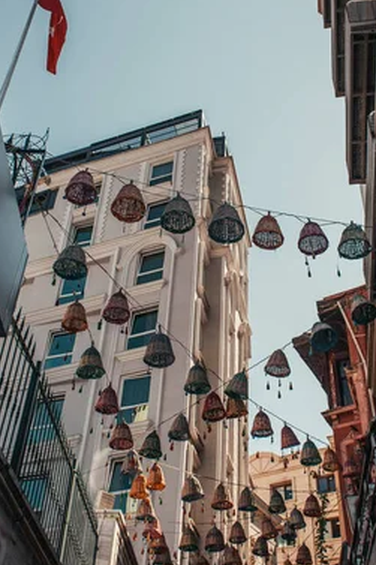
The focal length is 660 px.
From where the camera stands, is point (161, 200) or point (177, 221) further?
point (161, 200)

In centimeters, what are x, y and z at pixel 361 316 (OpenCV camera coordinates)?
(301, 59, 1131)

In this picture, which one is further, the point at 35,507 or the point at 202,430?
the point at 202,430

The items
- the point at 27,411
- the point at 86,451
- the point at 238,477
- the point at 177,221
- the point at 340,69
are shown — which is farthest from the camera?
the point at 238,477

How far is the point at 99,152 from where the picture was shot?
1729 inches

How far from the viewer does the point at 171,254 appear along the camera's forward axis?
31.6 m

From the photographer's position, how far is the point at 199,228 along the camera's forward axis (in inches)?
1297

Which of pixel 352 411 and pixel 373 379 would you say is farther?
pixel 352 411

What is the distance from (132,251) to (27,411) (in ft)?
80.5

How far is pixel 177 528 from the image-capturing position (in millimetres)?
22109

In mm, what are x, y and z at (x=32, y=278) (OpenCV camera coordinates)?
(-8195, -277, 35188)

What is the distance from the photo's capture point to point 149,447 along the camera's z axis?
1283 cm

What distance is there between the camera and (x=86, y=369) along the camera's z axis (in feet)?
39.1

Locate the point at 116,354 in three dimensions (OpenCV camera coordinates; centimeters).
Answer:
(-302, 301, 2833)

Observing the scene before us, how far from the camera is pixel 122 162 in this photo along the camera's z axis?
3858 centimetres

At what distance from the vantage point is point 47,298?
3346 cm

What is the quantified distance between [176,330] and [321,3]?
14.2 metres

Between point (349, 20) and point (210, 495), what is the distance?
1976cm

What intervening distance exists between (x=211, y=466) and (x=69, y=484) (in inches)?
658

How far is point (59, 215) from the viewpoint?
125ft

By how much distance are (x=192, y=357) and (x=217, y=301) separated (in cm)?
677

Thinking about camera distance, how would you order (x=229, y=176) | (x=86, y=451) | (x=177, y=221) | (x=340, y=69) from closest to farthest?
1. (x=177, y=221)
2. (x=340, y=69)
3. (x=86, y=451)
4. (x=229, y=176)

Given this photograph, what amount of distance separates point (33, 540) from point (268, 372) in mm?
5899
